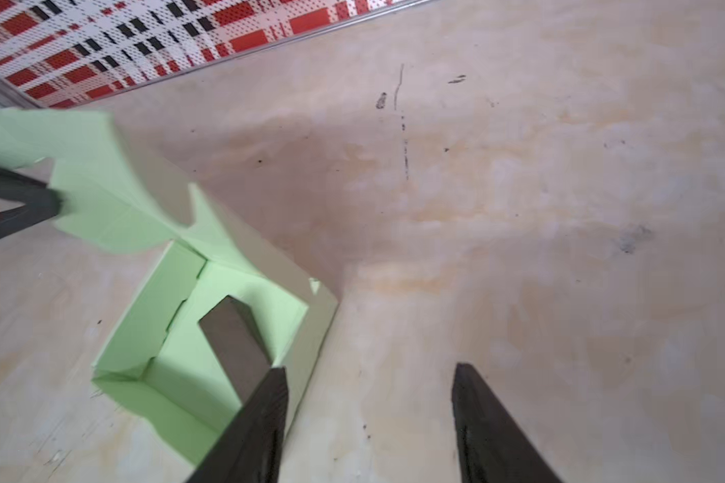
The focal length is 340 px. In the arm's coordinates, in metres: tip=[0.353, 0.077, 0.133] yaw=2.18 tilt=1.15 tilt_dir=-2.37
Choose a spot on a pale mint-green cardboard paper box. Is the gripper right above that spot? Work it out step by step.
Pale mint-green cardboard paper box: at (177, 387)
Spot straight below the gripper: (438, 431)
Gap right in the image ≈ -0.194 m
Gap up in the image ≈ 0.033 m
Image right, in the arm's axes = (cos(yaw), sin(yaw)) = (cos(2.18), sin(2.18)) = (-0.572, 0.820)
Image up, in the arm's axes = (-sin(yaw), cos(yaw)) = (-0.820, -0.572)
Move = gap right × image right + gap up × image up = -0.194 × (-0.572, 0.820) + 0.033 × (-0.820, -0.572) = (0.084, -0.178) m
Goal = tip + move = (0.353, 0.077) + (0.084, -0.178) = (0.437, -0.101) m
Distance to move = √(0.084² + (-0.178)²) = 0.197 m
Lined up (within 0.02 m)? 0.197 ≥ 0.02, so no
